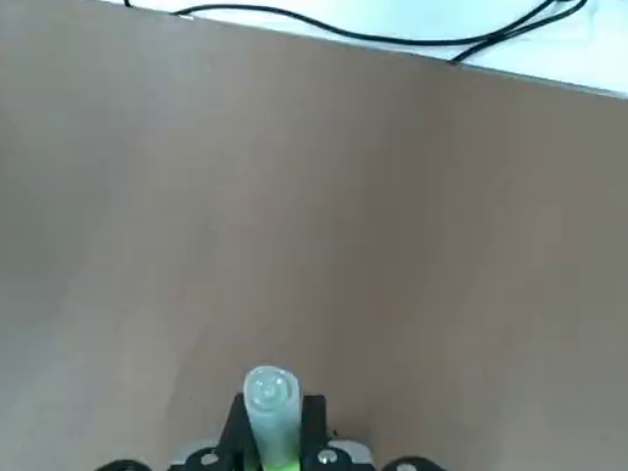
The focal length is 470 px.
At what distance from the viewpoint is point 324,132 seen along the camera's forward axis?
382mm

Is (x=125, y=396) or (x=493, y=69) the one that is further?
(x=493, y=69)

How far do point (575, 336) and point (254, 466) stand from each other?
275mm

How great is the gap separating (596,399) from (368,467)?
273 millimetres

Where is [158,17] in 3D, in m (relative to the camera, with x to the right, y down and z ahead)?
(-0.139, -0.195, 0.426)

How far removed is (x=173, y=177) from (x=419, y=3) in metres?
0.262

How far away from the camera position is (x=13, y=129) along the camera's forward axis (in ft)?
1.311

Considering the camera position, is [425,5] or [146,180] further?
[425,5]

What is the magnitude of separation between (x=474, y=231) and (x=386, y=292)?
0.263ft

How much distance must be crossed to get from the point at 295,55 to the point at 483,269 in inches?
9.26

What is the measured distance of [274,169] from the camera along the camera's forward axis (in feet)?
1.230

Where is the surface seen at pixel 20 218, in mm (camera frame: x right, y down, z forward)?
(-236, -14, 375)

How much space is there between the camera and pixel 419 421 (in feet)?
1.027

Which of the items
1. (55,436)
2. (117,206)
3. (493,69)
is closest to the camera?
(55,436)

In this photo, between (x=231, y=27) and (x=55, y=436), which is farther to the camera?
(x=231, y=27)

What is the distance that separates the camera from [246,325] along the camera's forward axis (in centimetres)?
33.9

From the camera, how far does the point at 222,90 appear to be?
399 mm

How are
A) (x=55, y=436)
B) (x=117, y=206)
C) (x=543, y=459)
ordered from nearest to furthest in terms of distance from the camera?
(x=543, y=459), (x=55, y=436), (x=117, y=206)

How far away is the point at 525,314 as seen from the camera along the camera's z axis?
1.082 feet

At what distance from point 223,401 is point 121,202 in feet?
0.575

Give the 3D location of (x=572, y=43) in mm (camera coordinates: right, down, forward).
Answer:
(217, -161, 400)

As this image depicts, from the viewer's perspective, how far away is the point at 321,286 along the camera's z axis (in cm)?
34.5

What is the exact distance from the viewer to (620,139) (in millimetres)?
364
